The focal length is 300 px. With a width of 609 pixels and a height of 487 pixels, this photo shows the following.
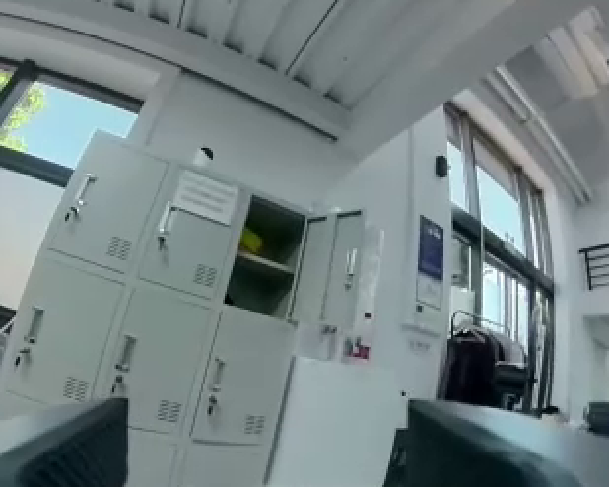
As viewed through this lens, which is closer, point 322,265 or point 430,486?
point 430,486

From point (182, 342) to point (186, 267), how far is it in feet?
0.793

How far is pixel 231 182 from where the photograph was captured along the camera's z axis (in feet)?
3.474

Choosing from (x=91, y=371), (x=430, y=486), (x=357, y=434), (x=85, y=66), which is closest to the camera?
(x=430, y=486)

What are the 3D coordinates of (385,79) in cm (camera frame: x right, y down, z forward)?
(49.5, -96.5, 164.7)

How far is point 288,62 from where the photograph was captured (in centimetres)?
168.8

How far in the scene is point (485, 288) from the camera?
10.170 ft

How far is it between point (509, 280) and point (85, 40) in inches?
185.68

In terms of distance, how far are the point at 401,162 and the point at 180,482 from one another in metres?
2.397

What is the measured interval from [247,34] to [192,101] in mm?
515

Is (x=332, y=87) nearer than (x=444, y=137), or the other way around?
(x=332, y=87)

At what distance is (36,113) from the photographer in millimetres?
1322

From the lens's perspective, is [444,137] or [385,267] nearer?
[385,267]

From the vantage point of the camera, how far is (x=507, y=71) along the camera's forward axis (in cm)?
324.4

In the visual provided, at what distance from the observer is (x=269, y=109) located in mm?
1797

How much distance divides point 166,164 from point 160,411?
818mm

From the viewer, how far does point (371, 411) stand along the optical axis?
108.3cm

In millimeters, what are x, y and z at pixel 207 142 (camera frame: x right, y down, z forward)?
(-522, -561, 1541)

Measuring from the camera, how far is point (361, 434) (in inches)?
40.96

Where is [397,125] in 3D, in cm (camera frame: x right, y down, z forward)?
(55.7, -69.7, 169.7)

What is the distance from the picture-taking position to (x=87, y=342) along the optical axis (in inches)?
27.79

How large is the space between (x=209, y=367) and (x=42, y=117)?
5.984 ft

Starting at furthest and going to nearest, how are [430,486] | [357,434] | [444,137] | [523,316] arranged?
1. [523,316]
2. [444,137]
3. [357,434]
4. [430,486]
